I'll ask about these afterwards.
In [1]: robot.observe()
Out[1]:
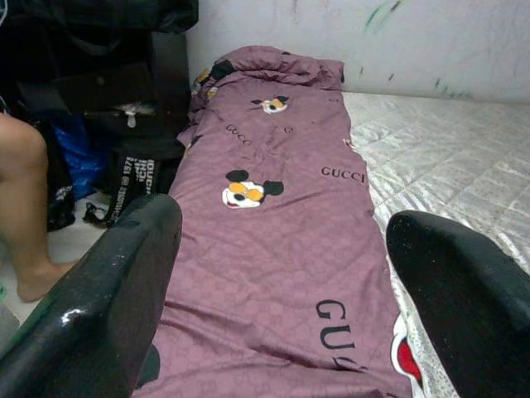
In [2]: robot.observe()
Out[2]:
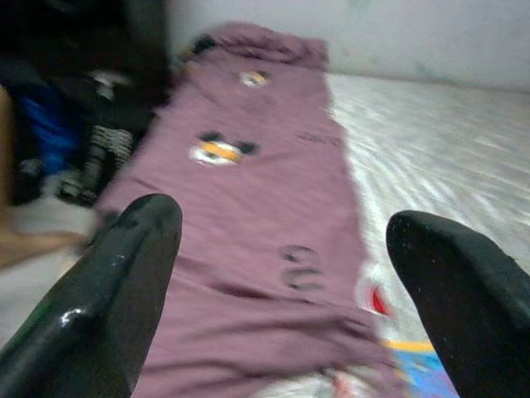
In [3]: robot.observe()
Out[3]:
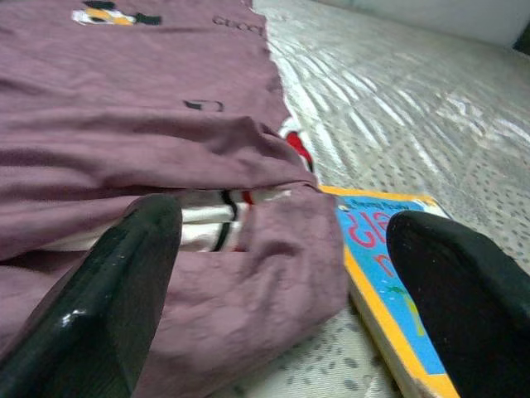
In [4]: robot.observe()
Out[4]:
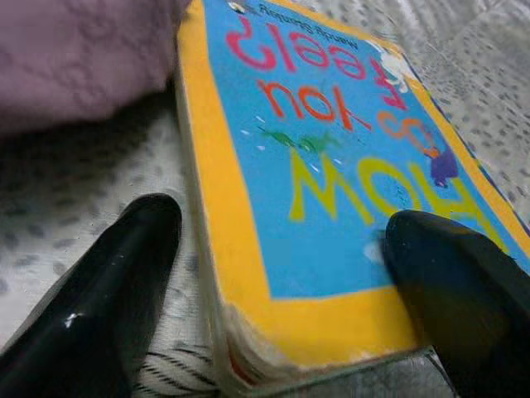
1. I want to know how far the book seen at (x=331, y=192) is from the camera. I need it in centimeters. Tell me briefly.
Approximately 10.7cm.
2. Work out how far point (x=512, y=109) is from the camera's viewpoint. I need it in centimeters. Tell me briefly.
23.6cm from the camera.
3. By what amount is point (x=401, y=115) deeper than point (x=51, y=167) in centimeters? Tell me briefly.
Depth difference is 6.2cm.
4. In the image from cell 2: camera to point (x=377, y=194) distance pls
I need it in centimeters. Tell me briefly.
The camera is 62.4cm from point (x=377, y=194).
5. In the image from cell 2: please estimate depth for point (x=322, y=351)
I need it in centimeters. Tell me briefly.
Around 31.0cm.
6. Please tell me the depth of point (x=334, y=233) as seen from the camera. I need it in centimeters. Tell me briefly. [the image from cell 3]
21.0cm, roughly.
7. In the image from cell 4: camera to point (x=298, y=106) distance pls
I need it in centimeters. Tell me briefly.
12.6cm.
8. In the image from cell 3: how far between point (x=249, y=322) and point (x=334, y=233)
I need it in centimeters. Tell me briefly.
Somewhere around 8.8cm.
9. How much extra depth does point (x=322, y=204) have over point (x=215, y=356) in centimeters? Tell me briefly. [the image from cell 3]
I'd say 8.8cm.
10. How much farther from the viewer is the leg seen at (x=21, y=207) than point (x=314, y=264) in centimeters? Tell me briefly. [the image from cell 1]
Looks like 25.1cm.
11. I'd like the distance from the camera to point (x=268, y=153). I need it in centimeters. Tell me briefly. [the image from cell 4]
It's roughly 10.4cm from the lens.
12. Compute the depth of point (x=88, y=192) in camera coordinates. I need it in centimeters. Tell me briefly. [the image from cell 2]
Looks like 105.4cm.
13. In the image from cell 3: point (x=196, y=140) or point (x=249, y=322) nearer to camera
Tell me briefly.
Should be point (x=249, y=322).
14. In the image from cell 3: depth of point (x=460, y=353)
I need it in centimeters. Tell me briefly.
Roughly 7.0cm.
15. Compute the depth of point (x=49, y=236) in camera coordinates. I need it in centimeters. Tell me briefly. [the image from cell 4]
8.8cm, roughly.
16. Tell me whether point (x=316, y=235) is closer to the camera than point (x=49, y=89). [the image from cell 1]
Yes
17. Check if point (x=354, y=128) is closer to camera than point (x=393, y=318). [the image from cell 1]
No
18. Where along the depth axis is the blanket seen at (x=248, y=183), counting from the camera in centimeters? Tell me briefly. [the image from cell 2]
Depth: 59.0cm.
